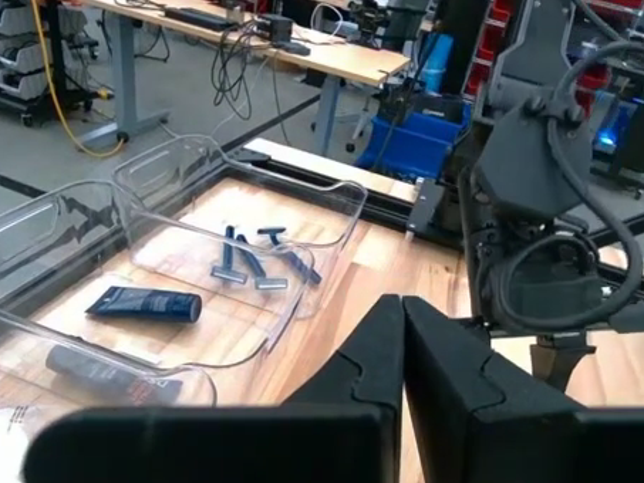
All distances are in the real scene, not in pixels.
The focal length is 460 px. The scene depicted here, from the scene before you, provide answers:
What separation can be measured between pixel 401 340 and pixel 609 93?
166.68 inches

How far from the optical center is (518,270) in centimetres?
27.5

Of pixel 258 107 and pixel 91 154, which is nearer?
pixel 91 154

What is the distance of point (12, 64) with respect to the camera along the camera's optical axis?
249.2 centimetres

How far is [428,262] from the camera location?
2.111ft

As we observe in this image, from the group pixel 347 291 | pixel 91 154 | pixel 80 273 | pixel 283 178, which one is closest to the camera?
pixel 80 273

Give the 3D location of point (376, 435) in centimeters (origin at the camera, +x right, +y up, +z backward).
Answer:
(0.4, -1.5, -3.5)

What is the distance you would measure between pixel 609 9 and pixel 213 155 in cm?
406.6

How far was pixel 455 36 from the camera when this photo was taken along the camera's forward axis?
3970 millimetres

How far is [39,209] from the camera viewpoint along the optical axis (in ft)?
1.422

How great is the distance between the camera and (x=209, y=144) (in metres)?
0.675

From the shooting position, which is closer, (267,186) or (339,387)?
(339,387)

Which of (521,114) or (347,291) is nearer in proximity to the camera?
(521,114)

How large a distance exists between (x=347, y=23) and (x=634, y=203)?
246.9 centimetres

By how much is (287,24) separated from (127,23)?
1056 mm

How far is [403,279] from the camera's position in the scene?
60.0 centimetres

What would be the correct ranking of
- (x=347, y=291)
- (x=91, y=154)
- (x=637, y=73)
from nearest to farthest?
(x=347, y=291)
(x=91, y=154)
(x=637, y=73)

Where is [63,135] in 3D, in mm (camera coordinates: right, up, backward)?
(-1424, 587, -2653)

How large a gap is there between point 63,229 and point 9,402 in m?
0.160

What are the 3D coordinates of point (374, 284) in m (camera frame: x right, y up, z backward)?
(0.067, -0.055, -0.579)

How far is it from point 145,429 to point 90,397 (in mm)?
409

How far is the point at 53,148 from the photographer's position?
2514 millimetres

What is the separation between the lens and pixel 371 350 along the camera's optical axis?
0.076 m
